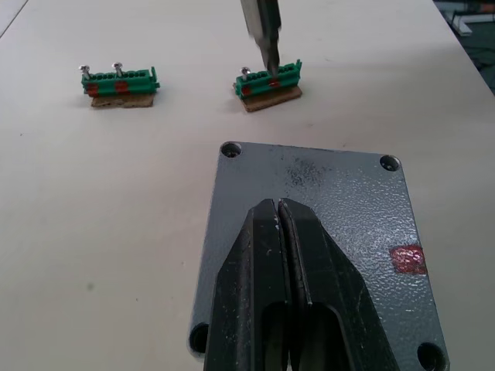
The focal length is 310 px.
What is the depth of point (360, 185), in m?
0.111
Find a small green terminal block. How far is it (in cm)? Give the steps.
Position in the image: (250, 84)
Opposite edges: (235, 89), (299, 72)
Size in pixels = sqrt((299 - 235)^2 + (89 - 72)^2) = 66 px
Physical size: about 4.6 cm
Distance from the camera = focal length * physical size / size in pixels = 310 * 4.6 / 66 = 21.6 cm
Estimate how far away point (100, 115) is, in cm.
21.1
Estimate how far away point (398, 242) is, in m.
0.099
